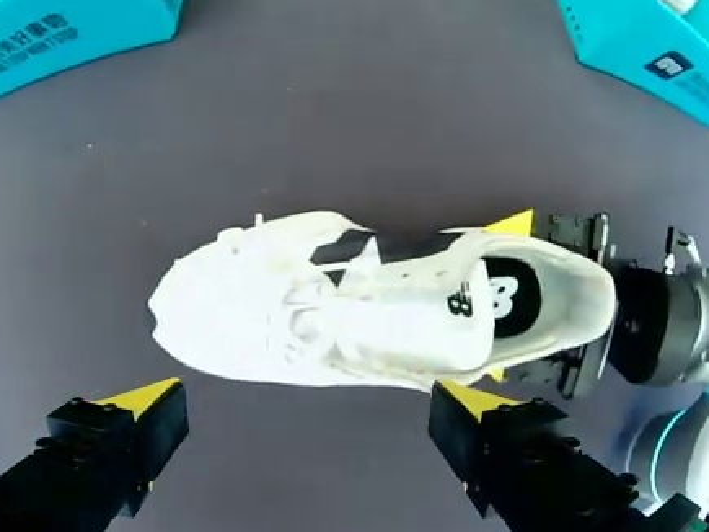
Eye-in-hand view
Give me the range from the camera to the spot at column 576, row 131.
26.8 centimetres

Please tell me the depth of the spot at column 67, row 253 as seen from the camera.
23.2 centimetres

If I'm looking through this camera, how far away is the spot at column 83, row 212?
23.2 centimetres

Could you estimate how far the spot at column 237, row 415 is from the camera?
25.2 centimetres

Work out how far the spot at column 372, row 92 is from the camera's viewpoint.
25.0 centimetres

From the viewpoint of this shot, is the spot at column 303, row 10 under 60 centimetres away? (yes/no)
yes

The spot at column 395, row 25 is how far from the camera?
24.8 centimetres

How much is the distance from the spot at column 237, row 415 to the spot at column 303, row 10?
35.2 centimetres

